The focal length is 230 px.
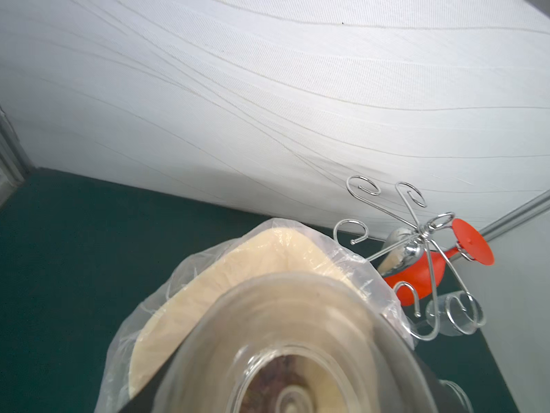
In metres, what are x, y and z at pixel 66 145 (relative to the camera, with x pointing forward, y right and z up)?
(0.473, -0.404, 0.111)

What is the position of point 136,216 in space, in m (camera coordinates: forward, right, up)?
(0.513, -0.293, -0.020)

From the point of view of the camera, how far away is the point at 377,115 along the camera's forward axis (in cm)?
40.4

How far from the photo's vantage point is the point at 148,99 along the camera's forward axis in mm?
395

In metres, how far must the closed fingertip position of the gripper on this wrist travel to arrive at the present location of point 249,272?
0.191

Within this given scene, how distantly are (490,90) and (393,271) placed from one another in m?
0.335

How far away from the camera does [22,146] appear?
47.5cm

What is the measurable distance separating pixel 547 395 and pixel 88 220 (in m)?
1.085

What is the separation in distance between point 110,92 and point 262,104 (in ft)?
0.812

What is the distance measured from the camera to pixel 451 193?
1.851 ft

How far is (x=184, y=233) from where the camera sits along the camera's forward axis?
523mm

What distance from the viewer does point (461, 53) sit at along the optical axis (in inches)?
12.81

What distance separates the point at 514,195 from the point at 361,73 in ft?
1.864

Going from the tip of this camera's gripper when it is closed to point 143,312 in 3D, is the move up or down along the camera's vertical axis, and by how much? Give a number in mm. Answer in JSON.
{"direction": "down", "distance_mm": 32}

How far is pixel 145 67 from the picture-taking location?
357 mm

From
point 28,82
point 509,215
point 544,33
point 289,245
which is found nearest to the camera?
point 289,245

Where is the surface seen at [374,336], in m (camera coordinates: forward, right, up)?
(0.089, 0.039, -0.047)

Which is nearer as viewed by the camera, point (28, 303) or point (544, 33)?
point (544, 33)

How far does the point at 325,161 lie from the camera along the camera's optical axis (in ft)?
1.601

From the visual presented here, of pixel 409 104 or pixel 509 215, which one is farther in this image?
pixel 509 215

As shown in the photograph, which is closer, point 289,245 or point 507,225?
point 289,245

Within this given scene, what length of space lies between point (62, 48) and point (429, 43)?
0.528 meters

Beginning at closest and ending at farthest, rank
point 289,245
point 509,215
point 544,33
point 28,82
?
point 289,245
point 544,33
point 28,82
point 509,215

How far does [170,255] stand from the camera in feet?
1.602

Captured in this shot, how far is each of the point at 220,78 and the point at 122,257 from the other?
0.357 metres

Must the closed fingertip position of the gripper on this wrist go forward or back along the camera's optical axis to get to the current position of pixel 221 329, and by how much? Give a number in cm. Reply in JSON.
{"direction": "back", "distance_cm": 2.4}

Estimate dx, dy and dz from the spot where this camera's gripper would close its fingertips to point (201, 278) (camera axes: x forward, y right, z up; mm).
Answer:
(128, -74, -15)
